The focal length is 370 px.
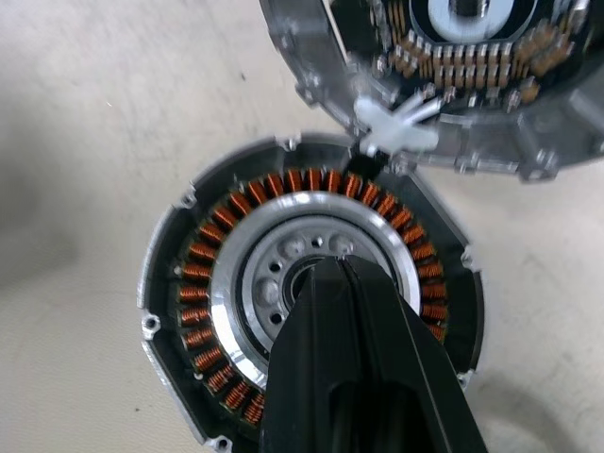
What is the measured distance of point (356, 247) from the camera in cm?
11.4

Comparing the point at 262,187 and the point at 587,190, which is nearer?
the point at 262,187

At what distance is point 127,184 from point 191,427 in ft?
0.284

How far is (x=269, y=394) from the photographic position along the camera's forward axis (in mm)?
62

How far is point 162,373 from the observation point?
0.091 metres

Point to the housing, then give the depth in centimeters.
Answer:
(237, 284), 10.6 centimeters

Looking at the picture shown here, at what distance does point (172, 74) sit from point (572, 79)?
13.4 cm

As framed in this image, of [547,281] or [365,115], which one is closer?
[365,115]

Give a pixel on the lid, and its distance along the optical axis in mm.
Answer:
(453, 86), 94 mm

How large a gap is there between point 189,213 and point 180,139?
0.153 ft

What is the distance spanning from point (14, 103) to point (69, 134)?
0.080ft

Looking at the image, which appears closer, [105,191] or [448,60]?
[448,60]

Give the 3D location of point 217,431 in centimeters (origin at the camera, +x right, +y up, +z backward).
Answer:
(-2.1, -5.1, -9.3)

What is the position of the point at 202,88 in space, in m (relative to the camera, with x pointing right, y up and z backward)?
(-0.039, 0.057, -0.149)

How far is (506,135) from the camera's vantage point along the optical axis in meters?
0.095

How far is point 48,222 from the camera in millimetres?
127

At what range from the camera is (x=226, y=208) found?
0.114 metres

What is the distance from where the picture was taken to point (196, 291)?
0.348 feet

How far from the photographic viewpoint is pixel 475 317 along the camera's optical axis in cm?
10.9
